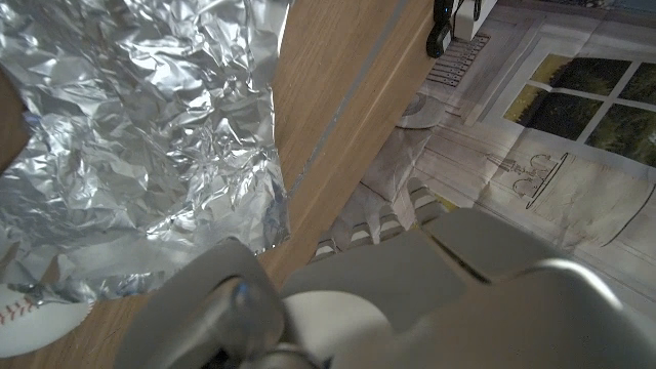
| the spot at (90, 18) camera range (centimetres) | 11.0 |
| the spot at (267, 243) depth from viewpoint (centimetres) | 19.4 |
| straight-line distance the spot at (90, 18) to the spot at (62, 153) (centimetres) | 9.6 |
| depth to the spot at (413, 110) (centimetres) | 60.5 |
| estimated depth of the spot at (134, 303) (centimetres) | 29.4 |
